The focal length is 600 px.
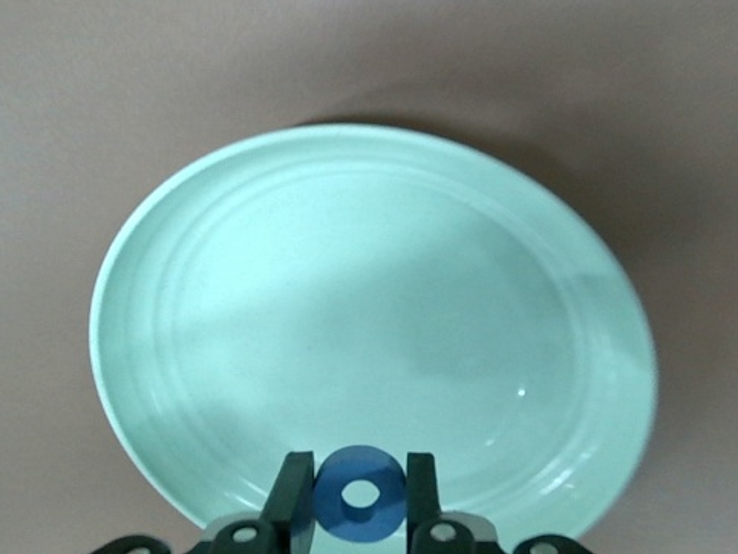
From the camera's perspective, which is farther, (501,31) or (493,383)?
(493,383)

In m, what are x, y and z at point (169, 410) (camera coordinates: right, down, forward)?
(-0.079, 0.053, 0.238)

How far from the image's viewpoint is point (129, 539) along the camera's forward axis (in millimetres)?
114

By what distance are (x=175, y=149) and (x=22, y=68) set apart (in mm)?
55

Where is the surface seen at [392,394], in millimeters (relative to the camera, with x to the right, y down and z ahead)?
(9, 45, 232)

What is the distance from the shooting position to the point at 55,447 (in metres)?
0.279

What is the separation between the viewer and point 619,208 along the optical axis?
191mm

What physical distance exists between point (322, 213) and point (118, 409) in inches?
4.30

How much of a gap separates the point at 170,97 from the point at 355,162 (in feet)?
0.219

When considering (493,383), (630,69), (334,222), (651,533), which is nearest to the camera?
(630,69)

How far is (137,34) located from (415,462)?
15.5cm

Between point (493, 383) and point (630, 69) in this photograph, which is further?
point (493, 383)

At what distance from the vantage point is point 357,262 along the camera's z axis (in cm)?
20.9

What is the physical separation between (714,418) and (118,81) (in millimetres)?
248

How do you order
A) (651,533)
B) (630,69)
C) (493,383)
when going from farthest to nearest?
(651,533) > (493,383) > (630,69)

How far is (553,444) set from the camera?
22.4cm

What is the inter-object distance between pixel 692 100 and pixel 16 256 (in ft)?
0.808

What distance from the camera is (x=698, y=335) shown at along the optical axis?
0.208 m

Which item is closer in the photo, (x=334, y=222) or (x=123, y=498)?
(x=334, y=222)

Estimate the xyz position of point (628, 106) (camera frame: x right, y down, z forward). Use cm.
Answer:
(8.0, -5.2, 17.7)

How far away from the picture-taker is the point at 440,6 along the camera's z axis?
6.76 inches

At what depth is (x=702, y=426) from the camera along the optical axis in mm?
226

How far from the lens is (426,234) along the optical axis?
19.9cm
